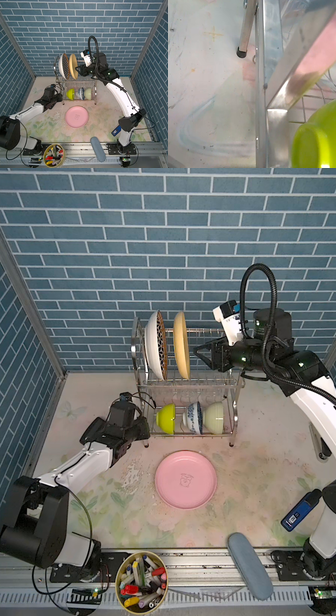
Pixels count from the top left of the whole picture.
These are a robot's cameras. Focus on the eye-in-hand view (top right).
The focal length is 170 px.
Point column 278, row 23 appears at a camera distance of 4.3 inches.
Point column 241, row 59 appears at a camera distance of 11.3 inches.
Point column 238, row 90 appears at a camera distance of 10.1 inches.
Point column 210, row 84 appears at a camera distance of 9.9 inches.
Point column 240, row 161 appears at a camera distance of 8.1 inches.
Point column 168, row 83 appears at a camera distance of 9.4 inches.
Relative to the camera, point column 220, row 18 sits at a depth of 12.6 inches.
